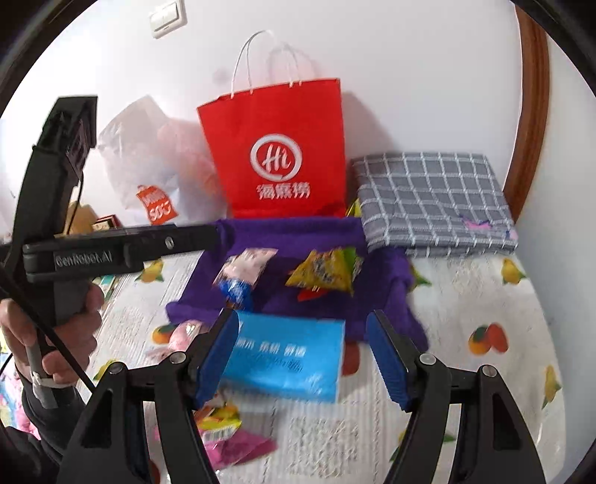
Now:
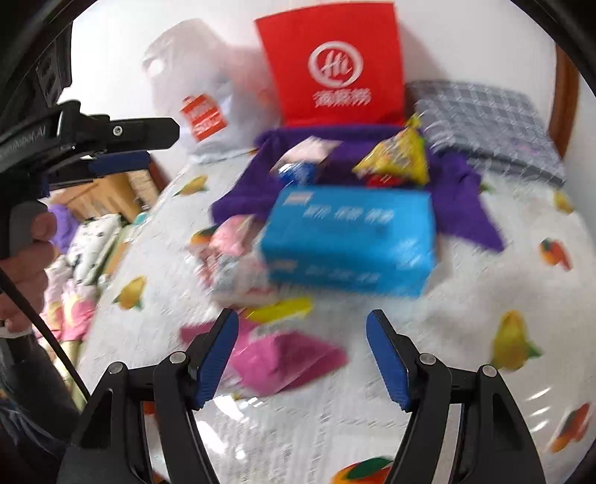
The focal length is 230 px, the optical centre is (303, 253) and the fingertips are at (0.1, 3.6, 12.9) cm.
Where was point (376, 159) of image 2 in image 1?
[306, 275]
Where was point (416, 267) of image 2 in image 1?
[322, 394]
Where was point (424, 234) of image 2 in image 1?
[333, 367]
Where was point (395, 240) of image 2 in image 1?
[306, 373]
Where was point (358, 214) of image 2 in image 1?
[277, 349]
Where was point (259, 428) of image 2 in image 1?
out of view
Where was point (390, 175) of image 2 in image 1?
[320, 287]
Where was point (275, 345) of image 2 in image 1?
[218, 447]
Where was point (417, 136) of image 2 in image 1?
[342, 254]
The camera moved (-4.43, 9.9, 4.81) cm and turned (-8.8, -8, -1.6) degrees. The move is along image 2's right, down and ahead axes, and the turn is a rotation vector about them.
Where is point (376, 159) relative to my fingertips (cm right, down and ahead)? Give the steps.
In image 1: (306, 275)
Lens distortion: too large to triangulate
Depth ≈ 25.8 cm
Right of the camera ≈ 9.1 cm
Down from the camera ≈ -11.8 cm
Offset = (right, down, depth) − fingertips = (9.1, -11.8, 25.8) − (0.1, 3.6, 12.9) = (9.0, -15.4, 12.9) cm
Between the fingers? no
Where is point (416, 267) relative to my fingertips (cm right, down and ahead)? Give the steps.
In image 1: (322, 394)
Lens distortion: too large to triangulate
Depth ≈ 16.5 cm
Right of the camera ≈ 8.9 cm
Down from the camera ≈ 1.1 cm
Offset = (right, down, depth) − fingertips = (8.9, 1.1, 16.5) − (0.1, 3.6, 12.9) = (8.8, -2.5, 3.6) cm
Between the fingers? no
